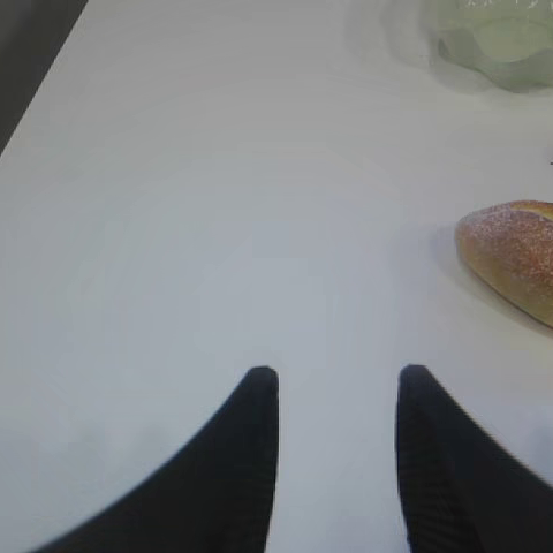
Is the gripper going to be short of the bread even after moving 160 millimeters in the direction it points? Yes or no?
Yes.
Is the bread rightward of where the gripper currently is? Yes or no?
Yes.
